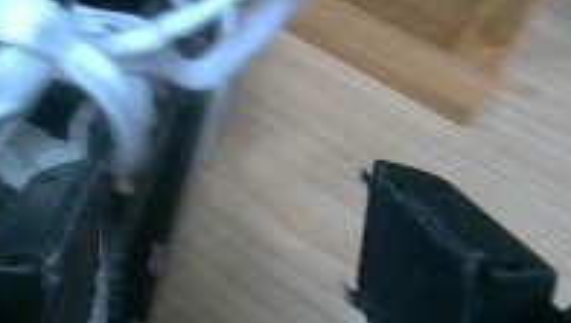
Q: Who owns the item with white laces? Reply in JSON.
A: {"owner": null, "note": "can't tell from the photo"}
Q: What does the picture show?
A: A blurry close-up shows two dark gripper fingers over a light wood-grain surface, with a dark object with white laces at the left and a wooden frame or box at the top.
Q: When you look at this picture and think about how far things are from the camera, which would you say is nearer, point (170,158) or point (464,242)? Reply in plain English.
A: Point (464,242) is nearer the lens.
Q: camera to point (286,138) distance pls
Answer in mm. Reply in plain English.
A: I'd say 237 millimeters.
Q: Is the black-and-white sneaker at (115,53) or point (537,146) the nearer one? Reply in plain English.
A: Looks like the black-and-white sneaker at (115,53).
